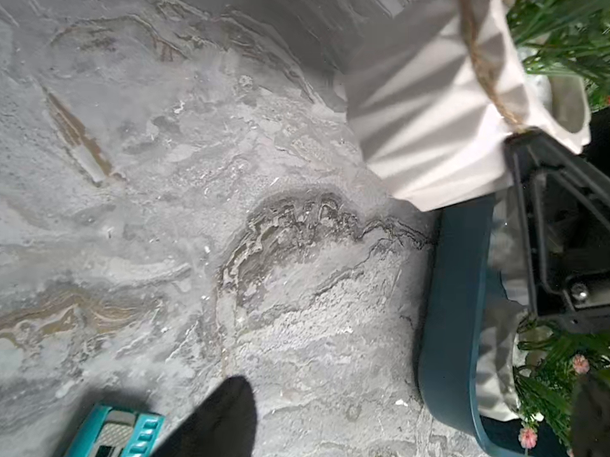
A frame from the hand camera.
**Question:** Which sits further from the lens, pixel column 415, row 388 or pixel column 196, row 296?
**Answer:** Pixel column 415, row 388 lies farther out.

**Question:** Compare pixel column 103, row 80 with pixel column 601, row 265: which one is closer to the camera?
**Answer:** Going with pixel column 601, row 265.

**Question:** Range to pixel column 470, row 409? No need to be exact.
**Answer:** It's about 30 cm away.

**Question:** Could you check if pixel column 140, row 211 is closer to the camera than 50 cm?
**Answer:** Yes

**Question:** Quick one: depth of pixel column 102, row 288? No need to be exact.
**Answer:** Pixel column 102, row 288 sits about 26 cm away.

